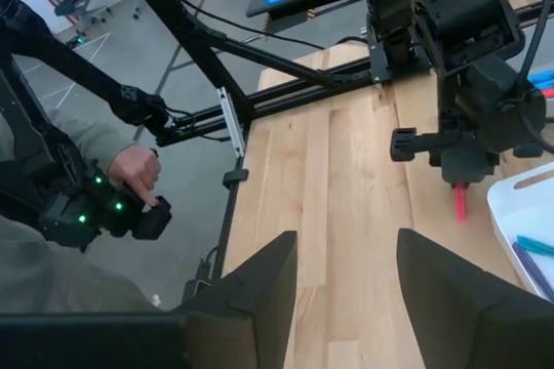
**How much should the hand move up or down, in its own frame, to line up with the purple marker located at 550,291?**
down by 19.2 centimetres

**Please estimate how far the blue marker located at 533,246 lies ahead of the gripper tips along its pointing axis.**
26.2 centimetres

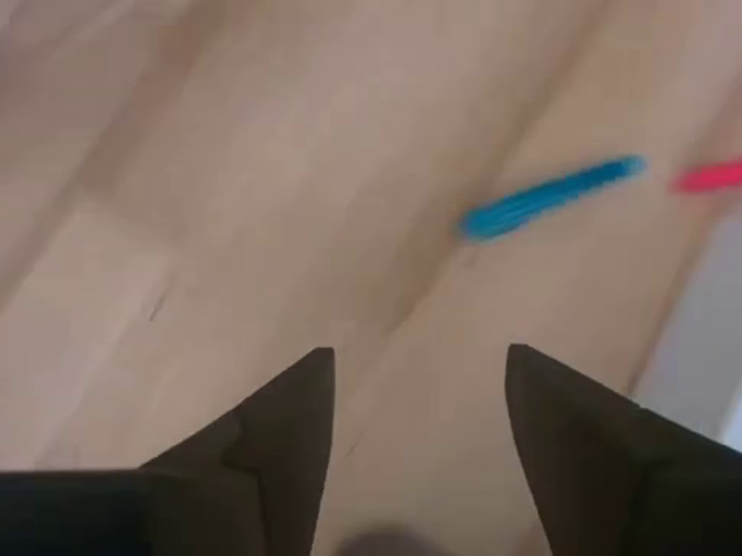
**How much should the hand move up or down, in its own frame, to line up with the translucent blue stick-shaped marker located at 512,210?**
up by 0.8 centimetres

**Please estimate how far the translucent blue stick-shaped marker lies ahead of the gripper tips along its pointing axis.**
11.6 centimetres

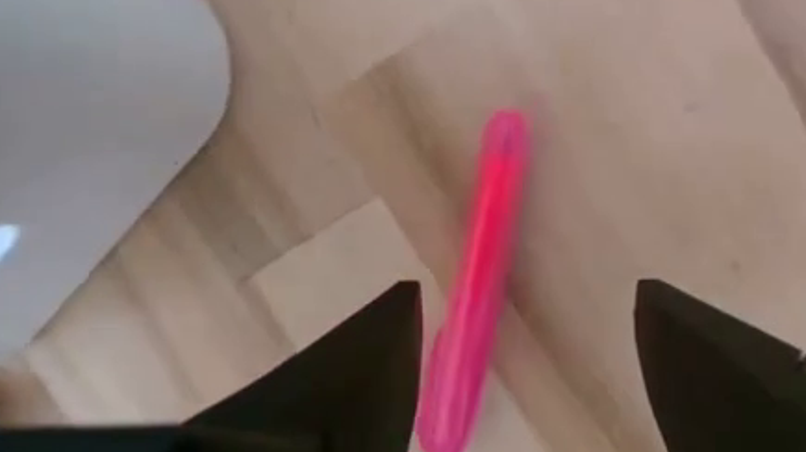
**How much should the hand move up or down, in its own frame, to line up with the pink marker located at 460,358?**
down by 2.7 centimetres

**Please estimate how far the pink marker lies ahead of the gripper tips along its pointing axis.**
2.5 centimetres

